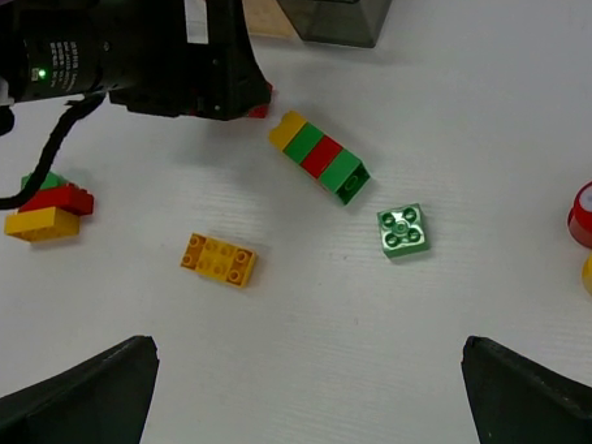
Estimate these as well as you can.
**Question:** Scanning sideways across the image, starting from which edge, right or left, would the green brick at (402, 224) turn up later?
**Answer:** Left

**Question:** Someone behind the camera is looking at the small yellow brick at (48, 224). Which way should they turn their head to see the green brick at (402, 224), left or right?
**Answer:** Right

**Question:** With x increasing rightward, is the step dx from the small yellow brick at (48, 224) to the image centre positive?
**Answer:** Yes

